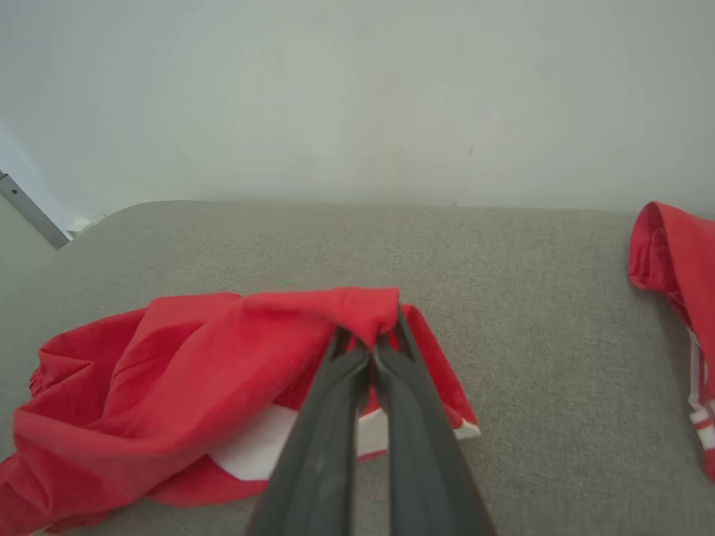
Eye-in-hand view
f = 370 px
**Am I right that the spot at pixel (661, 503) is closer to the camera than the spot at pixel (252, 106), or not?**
Yes

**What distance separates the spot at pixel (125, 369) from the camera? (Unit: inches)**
9.0 inches

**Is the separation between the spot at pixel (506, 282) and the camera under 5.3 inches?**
No

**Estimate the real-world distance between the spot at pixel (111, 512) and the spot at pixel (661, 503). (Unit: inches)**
12.2 inches

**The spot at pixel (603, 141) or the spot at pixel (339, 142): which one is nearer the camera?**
The spot at pixel (603, 141)

